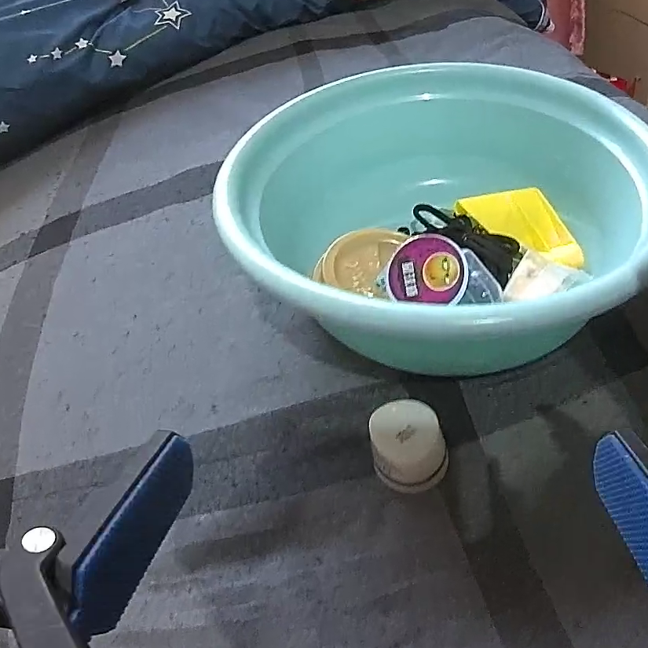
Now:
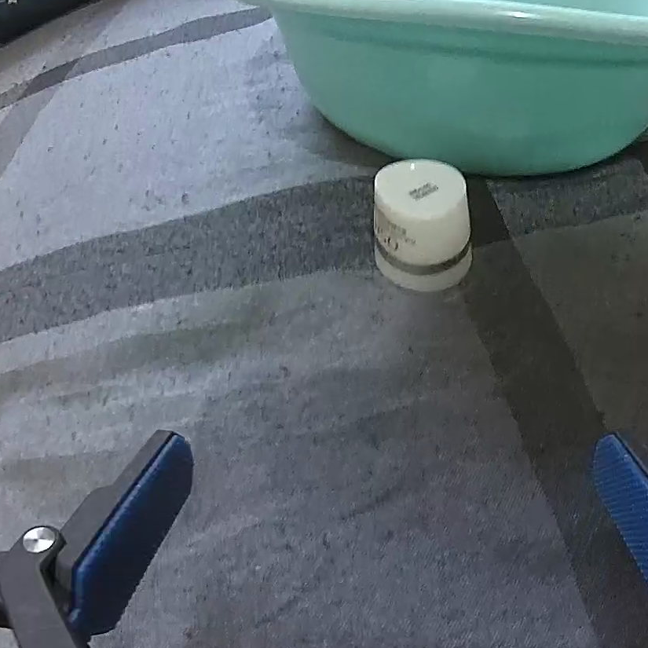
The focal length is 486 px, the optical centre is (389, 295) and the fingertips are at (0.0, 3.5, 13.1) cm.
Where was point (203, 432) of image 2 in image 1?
[266, 610]
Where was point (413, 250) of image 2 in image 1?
[402, 476]
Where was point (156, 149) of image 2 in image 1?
[177, 351]
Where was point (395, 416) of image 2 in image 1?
[397, 595]
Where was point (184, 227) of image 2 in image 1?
[220, 438]
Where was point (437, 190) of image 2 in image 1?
[416, 432]
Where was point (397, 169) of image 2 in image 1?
[385, 412]
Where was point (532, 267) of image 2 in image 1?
[494, 465]
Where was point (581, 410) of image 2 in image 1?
[527, 580]
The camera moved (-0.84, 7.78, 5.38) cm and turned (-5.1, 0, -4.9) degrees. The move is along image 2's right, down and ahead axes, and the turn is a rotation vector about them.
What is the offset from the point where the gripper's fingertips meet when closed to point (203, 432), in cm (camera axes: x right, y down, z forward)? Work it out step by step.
In image 1: (266, 610)
Lens distortion: too large to triangulate
Depth by eye ≈ 13.9 cm
Right of the camera ≈ -5.8 cm
Down from the camera ≈ 4.3 cm
From the fingertips = (right, down, depth) - fingertips = (-5.8, 4.3, 13.9) - (0.0, 3.5, 13.1) = (-5.8, 0.8, 0.8) cm
If I closed now, would that point be between the fingertips? no
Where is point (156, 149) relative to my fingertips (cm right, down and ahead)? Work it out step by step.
In image 1: (177, 351)
Lens distortion: too large to triangulate
Depth by eye ≈ 23.8 cm
Right of the camera ≈ -12.9 cm
Down from the camera ≈ -8.0 cm
From the fingertips = (right, down, depth) - fingertips = (-12.9, -8.0, 23.8) - (0.0, 3.5, 13.1) = (-12.9, -11.5, 10.7) cm
If I closed now, would that point be between the fingertips? no
